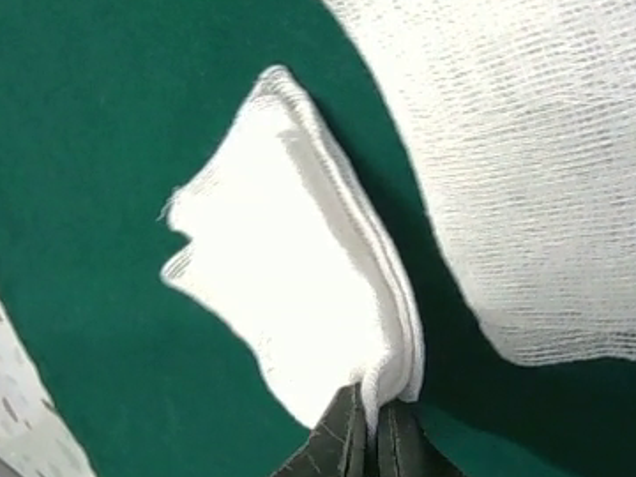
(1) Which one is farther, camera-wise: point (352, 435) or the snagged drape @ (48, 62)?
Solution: snagged drape @ (48, 62)
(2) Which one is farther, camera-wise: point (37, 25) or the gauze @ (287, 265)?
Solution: point (37, 25)
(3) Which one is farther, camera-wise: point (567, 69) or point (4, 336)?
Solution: point (4, 336)
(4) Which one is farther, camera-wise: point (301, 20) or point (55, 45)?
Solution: point (55, 45)
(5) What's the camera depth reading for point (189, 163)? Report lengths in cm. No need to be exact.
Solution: 17
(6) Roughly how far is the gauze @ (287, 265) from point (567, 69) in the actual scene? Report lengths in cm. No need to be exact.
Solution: 7
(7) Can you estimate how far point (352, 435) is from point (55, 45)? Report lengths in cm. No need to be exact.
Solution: 13
